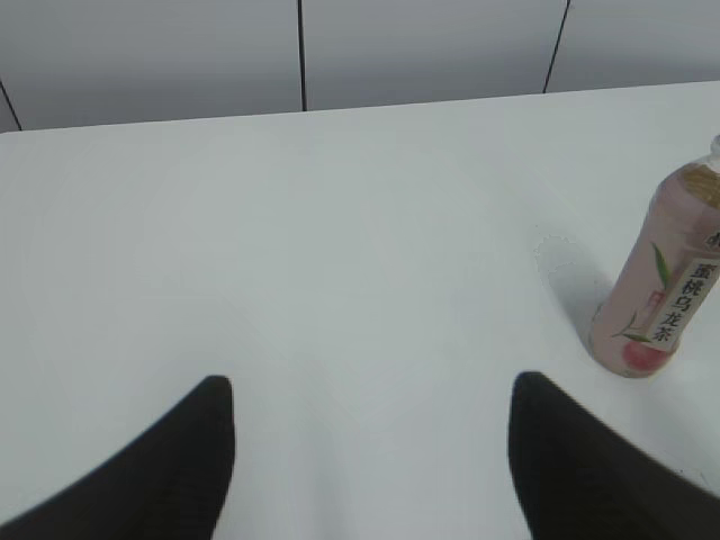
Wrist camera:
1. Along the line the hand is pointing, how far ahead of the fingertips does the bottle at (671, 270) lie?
~7.9 inches
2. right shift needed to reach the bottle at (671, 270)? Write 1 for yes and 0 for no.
1
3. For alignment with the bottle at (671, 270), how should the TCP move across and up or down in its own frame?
right 6.9 inches, down 2.0 inches
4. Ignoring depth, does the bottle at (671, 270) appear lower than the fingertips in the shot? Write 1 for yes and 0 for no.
0
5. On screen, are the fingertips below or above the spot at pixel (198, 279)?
below
